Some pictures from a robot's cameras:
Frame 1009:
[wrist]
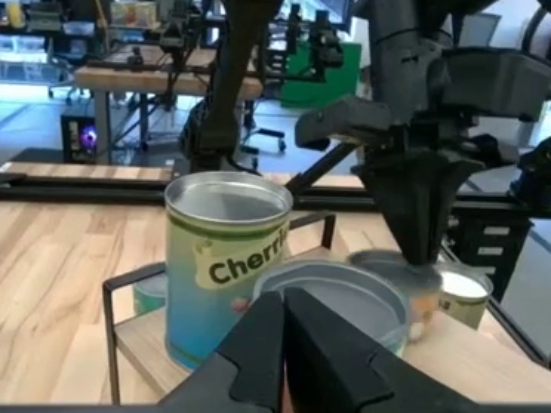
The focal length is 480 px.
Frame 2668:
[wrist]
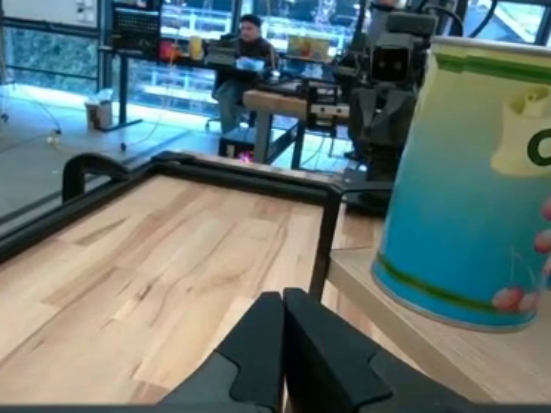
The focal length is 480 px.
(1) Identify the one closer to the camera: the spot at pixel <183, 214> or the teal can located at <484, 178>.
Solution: The teal can located at <484, 178>.
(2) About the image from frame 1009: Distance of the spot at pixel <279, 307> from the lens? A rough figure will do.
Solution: 94mm.
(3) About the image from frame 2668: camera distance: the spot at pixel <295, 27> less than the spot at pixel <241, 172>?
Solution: No.
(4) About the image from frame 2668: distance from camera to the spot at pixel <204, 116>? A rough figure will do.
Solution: 4985mm.
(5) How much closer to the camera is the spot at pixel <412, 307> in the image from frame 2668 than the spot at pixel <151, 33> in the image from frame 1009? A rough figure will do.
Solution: 2187mm.
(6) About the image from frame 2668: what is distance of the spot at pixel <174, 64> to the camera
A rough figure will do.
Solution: 4609mm.
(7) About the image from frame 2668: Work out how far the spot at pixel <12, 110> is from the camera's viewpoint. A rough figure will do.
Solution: 4756mm.
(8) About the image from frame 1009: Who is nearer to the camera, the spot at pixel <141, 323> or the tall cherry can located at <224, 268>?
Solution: The tall cherry can located at <224, 268>.
